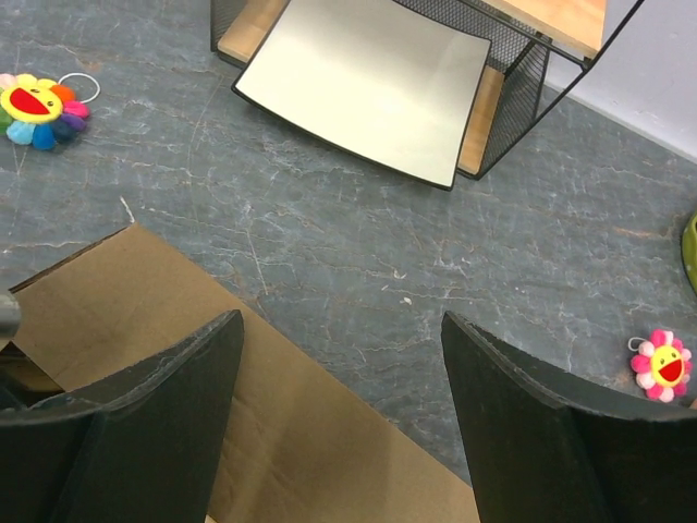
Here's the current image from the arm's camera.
1. If this photo were flipped left-to-right, on which side would the rainbow plush flower @ <41, 114> appear, left or right?
A) right B) left
A
2. For someone facing the lens head-on, which arm, right or left, would have to reach across their body to touch the rainbow plush flower @ <41, 114>?
A) right B) left
B
